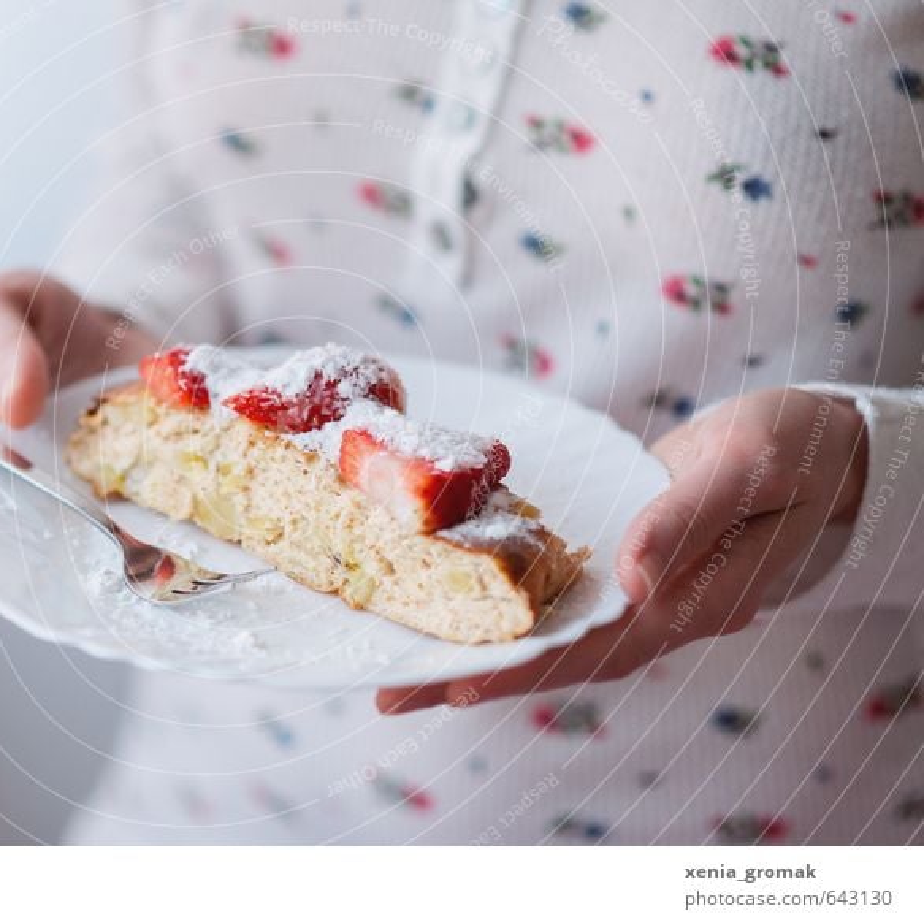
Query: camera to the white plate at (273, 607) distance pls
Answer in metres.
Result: 0.435 metres.
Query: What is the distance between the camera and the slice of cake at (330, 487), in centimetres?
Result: 45.1 centimetres.
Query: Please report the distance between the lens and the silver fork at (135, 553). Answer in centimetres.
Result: 44.7 centimetres.
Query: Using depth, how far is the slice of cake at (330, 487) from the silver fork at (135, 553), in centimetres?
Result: 5.6 centimetres.
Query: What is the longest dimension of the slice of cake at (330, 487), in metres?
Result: 0.136 metres.
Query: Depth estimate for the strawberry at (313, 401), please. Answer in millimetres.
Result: 449 millimetres.
